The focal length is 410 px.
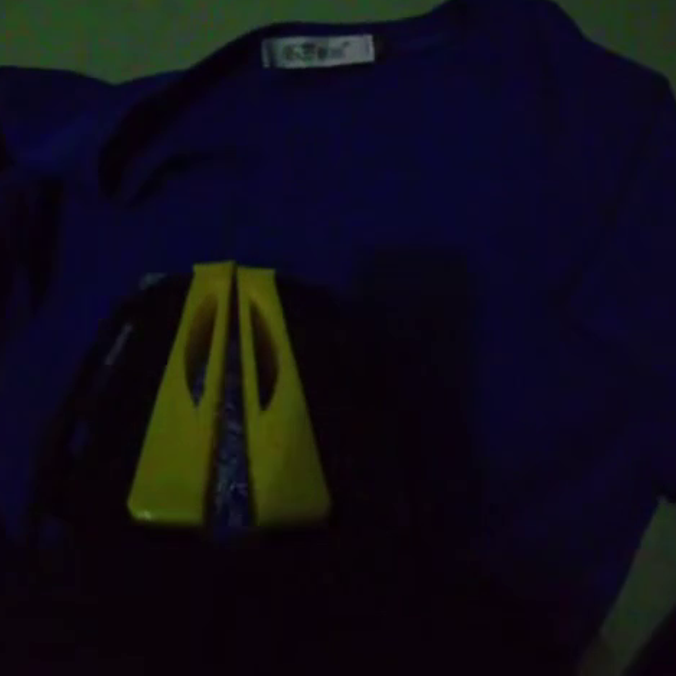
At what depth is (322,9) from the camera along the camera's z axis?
0.224 meters

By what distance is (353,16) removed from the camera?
22.1cm

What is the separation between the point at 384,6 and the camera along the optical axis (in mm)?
218

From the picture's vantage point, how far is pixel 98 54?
250mm

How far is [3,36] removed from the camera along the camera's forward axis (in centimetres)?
27.2

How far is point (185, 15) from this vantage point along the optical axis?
0.239 m

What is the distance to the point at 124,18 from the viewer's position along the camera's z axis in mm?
247

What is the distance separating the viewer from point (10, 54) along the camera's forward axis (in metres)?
0.267
